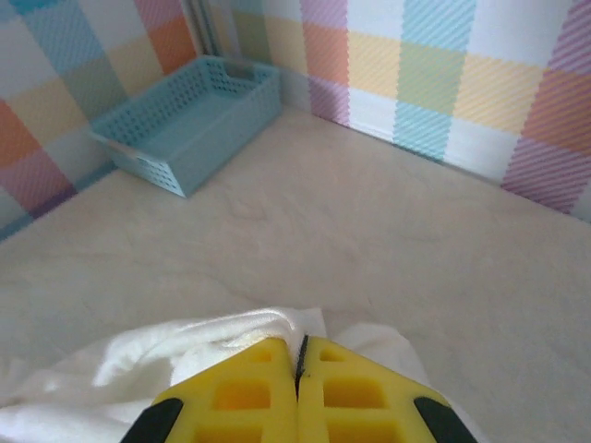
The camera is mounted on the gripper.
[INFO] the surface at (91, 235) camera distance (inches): 21.8
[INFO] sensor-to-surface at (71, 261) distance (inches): 20.7
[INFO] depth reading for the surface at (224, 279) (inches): 18.3
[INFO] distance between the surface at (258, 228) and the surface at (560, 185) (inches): 15.5
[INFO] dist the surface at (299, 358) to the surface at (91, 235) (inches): 22.3
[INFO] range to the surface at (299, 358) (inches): 3.1
